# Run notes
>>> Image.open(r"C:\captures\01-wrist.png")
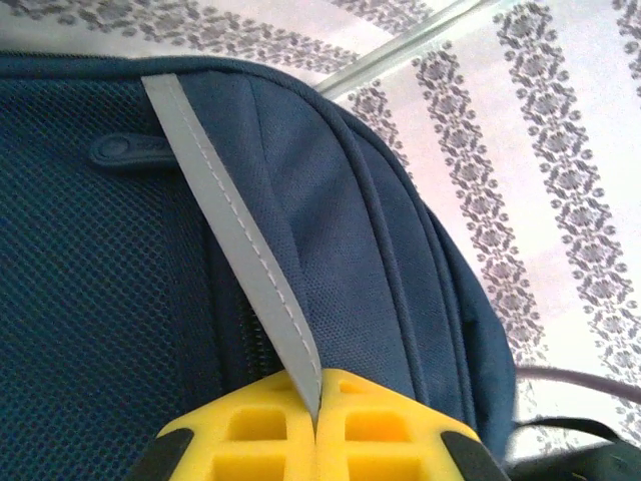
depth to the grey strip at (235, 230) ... 0.08 metres
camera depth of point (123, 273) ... 0.10 metres
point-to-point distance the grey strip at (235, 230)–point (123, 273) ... 0.04 metres
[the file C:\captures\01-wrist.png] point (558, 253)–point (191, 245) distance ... 0.68 metres
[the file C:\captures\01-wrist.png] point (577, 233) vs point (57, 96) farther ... point (577, 233)
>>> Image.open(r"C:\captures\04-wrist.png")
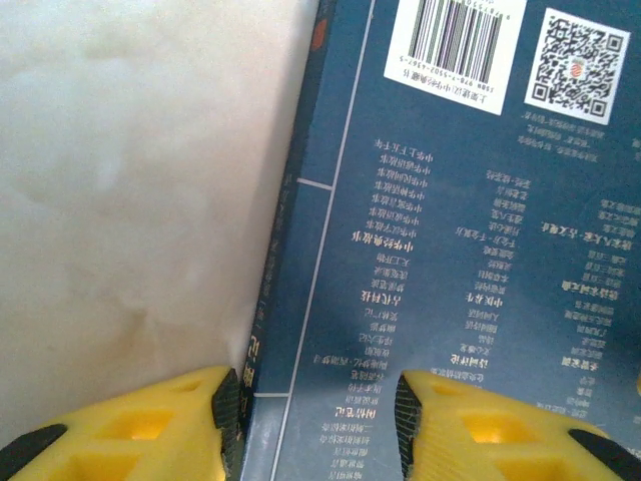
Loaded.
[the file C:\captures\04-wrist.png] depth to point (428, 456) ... 0.07 metres
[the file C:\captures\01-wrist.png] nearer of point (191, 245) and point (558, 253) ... point (191, 245)
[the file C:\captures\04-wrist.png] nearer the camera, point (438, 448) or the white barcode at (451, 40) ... point (438, 448)
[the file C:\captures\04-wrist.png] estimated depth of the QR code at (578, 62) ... 0.10 metres
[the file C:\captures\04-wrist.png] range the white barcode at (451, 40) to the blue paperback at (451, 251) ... 0.05 metres
